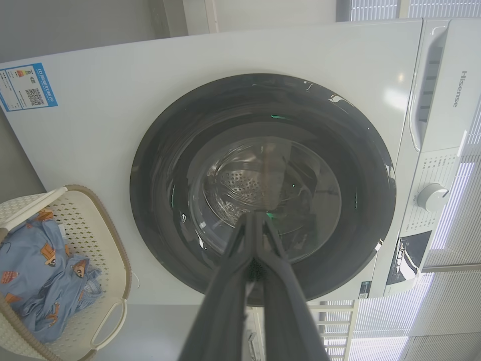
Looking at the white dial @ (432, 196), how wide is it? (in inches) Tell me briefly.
For the white dial @ (432, 196), the width is 2 in.
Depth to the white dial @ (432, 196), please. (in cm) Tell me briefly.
The range from the camera to the white dial @ (432, 196) is 43 cm.
